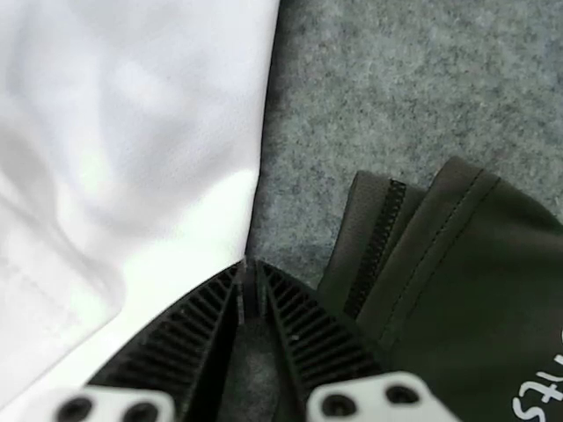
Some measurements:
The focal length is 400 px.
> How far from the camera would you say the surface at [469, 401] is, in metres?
0.136 metres
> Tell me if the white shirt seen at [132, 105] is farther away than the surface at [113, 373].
yes
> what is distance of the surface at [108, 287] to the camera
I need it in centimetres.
13.2 centimetres
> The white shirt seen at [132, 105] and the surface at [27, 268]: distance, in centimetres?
6.2 centimetres
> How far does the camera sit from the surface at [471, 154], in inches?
5.9 inches
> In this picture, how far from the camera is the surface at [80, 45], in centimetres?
13.5 centimetres
